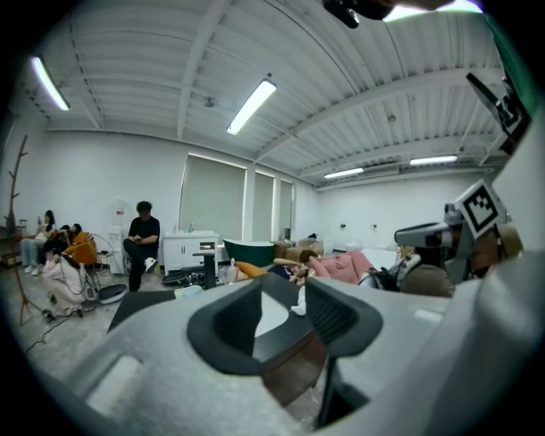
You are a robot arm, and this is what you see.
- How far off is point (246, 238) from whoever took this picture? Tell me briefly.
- It's roughly 320 centimeters from the lens.
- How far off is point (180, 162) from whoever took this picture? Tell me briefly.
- It's roughly 225 centimeters from the lens.
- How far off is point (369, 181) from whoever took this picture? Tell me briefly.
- It's roughly 346 centimeters from the lens.
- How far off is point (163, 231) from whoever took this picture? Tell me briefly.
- It's roughly 206 centimeters from the lens.
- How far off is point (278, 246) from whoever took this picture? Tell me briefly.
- It's roughly 304 centimeters from the lens.
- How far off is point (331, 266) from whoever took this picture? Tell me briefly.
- It's roughly 84 centimeters from the lens.
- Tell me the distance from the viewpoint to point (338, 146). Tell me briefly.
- It's 260 centimeters away.
